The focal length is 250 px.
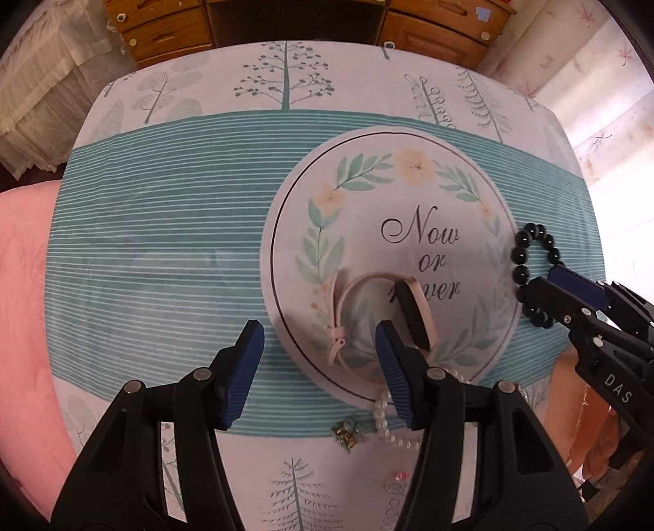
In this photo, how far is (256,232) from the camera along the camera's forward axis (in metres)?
0.150

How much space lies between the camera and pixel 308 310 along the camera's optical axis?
0.143 m

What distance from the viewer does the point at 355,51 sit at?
19.1 cm

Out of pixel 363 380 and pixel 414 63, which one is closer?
pixel 363 380

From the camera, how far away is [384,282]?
0.149 metres

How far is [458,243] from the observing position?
0.158 m

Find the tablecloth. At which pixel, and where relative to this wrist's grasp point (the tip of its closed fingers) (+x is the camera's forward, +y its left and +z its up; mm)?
[163,204], offset (18, 110, 72)

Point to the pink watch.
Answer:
(379, 314)

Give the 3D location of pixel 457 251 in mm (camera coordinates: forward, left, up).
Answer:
(157, -96, 3)

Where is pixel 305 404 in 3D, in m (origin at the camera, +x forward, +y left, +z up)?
(0.132, 0.009, -0.089)

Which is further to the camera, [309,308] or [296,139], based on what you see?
[296,139]

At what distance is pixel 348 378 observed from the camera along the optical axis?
13.7 centimetres

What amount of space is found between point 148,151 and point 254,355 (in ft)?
0.587

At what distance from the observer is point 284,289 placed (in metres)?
0.145

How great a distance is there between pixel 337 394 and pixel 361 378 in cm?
1.8

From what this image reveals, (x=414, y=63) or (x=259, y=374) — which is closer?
(x=259, y=374)

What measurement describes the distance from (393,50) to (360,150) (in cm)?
16.3

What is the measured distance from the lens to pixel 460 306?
15.0 cm

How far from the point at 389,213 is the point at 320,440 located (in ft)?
0.507
